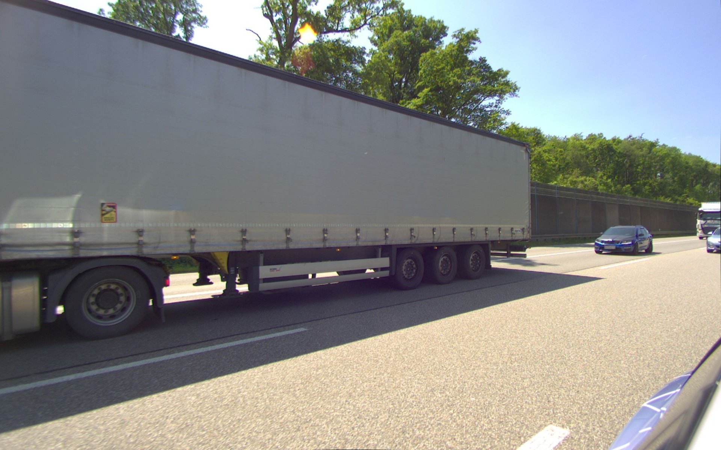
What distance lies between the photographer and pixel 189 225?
17.7ft

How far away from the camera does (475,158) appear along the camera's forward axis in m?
10.1

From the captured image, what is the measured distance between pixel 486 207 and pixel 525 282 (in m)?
2.16

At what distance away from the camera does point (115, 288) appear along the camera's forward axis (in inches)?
196

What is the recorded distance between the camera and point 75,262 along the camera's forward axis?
4.99m

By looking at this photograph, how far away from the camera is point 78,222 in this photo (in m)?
4.59

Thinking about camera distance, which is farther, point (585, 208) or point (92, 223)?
point (585, 208)

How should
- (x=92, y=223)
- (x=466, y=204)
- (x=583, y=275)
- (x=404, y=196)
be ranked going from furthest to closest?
(x=583, y=275) > (x=466, y=204) > (x=404, y=196) > (x=92, y=223)

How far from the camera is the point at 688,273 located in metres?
11.1

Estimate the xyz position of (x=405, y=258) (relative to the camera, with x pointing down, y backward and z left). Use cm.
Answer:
(81, -835, -111)

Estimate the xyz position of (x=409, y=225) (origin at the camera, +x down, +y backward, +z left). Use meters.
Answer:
(0.10, -8.33, -1.21)

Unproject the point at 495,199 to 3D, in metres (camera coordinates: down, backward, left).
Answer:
(-0.58, -10.60, -3.96)

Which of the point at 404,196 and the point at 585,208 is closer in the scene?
the point at 404,196

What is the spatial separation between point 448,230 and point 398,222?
1.77m

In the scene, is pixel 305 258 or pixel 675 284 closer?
pixel 305 258

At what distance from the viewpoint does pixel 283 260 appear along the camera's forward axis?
702 centimetres

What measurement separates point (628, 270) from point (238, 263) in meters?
12.0

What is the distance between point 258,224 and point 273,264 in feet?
3.38

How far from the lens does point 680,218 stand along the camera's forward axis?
58.3 m

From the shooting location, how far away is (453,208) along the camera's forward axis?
9.32m

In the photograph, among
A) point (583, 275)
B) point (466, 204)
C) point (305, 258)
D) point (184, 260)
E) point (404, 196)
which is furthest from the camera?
point (583, 275)

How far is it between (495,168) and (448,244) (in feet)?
9.60

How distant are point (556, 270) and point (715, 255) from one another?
12032 mm
